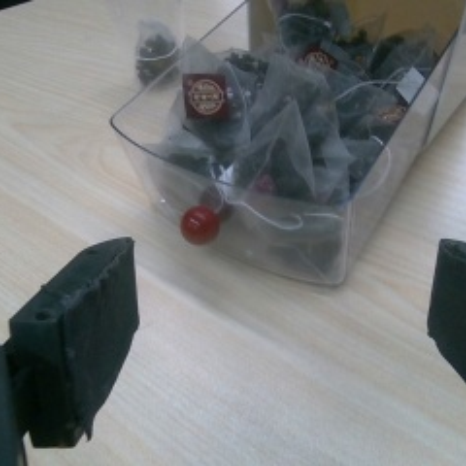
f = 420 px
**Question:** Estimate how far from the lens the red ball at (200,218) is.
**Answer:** Roughly 7.1 in from the viewpoint.

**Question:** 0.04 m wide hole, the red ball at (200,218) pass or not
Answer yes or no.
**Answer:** yes

